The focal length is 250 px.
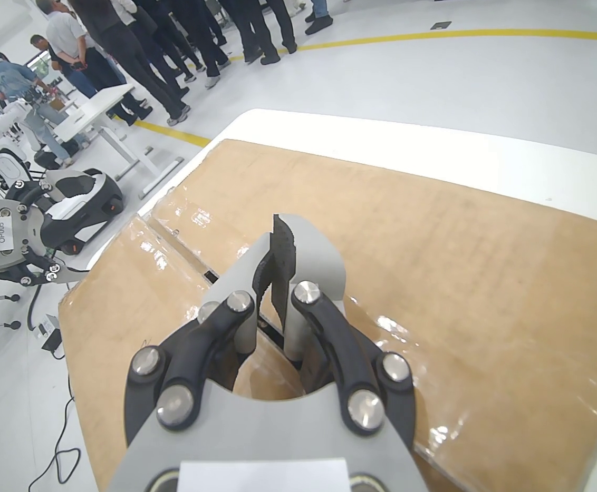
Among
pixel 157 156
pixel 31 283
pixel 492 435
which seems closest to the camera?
pixel 492 435

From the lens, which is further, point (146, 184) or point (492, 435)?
point (146, 184)

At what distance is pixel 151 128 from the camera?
8.754ft

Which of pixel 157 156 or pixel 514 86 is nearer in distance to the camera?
pixel 514 86

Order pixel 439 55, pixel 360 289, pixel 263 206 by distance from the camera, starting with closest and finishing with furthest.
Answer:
pixel 360 289 → pixel 263 206 → pixel 439 55

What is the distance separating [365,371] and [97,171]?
2548 millimetres

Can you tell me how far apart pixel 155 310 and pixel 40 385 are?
1736mm

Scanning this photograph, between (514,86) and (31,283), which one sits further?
(514,86)

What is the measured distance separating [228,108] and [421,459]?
264.3 centimetres

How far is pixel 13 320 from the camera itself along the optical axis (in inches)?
60.35

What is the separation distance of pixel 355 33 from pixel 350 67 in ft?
2.29

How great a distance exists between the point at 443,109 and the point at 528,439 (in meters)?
1.67

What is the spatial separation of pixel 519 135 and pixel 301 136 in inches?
46.77

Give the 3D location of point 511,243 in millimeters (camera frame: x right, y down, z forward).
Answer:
(92, -1, 112)

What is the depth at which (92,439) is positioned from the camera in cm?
13.0

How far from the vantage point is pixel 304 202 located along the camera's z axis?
166 millimetres

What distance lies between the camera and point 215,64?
8.873 ft

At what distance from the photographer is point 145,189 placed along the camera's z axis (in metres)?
1.90

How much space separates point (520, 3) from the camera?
5.612ft

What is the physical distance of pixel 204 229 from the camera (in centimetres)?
18.3

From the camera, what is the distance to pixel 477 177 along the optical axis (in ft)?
1.03

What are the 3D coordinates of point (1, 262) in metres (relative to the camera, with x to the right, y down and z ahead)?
(-0.304, 0.019, 0.216)

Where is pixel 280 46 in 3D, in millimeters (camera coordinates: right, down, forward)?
(-206, -2236, 2657)
